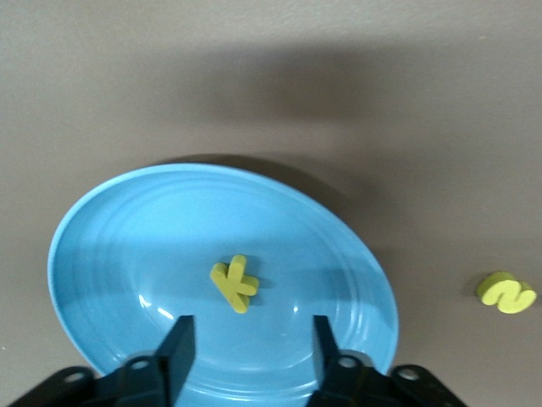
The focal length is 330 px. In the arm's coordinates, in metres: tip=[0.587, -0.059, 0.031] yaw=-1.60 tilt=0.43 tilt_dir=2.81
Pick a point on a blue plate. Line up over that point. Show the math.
Blue plate: at (136, 248)
Where the gripper would land: (263, 287)
Gap right in the image ≈ -0.072 m
Gap up in the image ≈ 0.024 m
Image right, in the arm's axes = (cos(yaw), sin(yaw)) = (cos(-1.60), sin(-1.60)) = (-0.029, -1.000)
Image up, in the arm's axes = (-sin(yaw), cos(yaw)) = (1.000, -0.029)
Move = gap right × image right + gap up × image up = -0.072 × (-0.029, -1.000) + 0.024 × (1.000, -0.029) = (0.026, 0.071) m
Target = tip + move = (0.587, -0.059) + (0.026, 0.071) = (0.613, 0.012) m
Length of the move = √(0.026² + 0.071²) = 0.076 m
Already lined up (within 0.02 m)? 0.076 ≥ 0.02, so no
